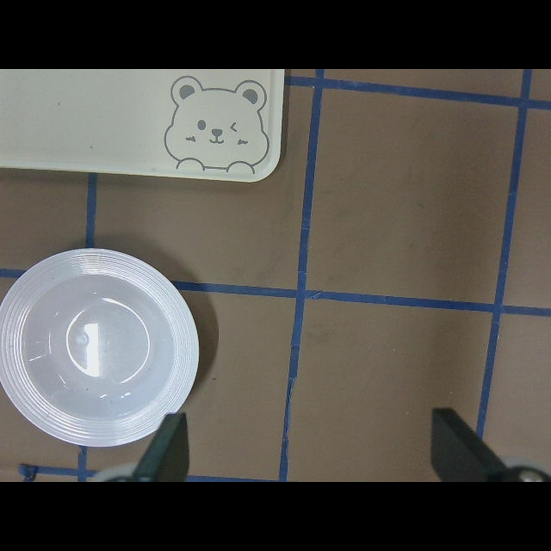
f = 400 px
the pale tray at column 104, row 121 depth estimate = 44 cm
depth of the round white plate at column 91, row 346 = 46 cm
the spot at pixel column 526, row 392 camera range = 49 cm
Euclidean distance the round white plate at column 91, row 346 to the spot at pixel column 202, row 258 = 17 cm
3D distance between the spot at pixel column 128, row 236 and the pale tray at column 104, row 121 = 13 cm
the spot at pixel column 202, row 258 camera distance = 46 cm
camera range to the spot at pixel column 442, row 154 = 46 cm
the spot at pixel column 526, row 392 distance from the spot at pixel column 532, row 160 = 28 cm
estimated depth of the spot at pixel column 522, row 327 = 48 cm
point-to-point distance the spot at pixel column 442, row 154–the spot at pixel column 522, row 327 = 23 cm
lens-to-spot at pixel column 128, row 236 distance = 46 cm
